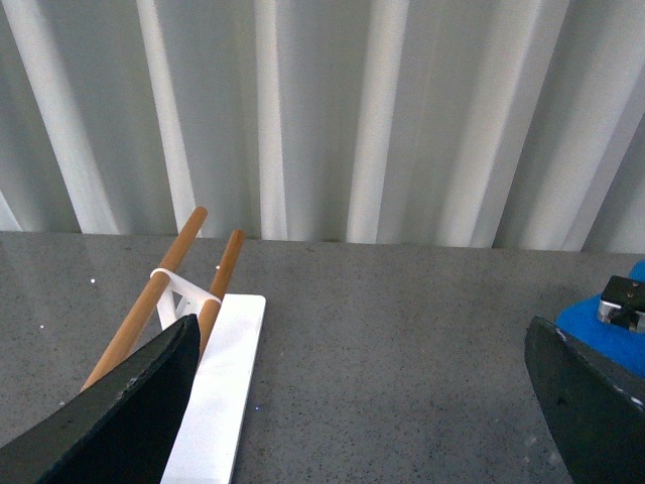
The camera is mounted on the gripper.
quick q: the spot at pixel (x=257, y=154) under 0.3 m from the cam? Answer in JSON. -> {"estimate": false}
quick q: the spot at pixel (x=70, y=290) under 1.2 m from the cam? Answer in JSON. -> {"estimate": true}
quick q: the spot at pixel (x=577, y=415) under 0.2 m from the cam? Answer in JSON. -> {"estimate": true}
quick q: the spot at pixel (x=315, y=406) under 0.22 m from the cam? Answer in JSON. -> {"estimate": false}
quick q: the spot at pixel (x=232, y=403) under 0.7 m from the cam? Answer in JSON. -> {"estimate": true}
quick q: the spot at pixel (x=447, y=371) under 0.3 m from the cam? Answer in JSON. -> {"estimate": false}
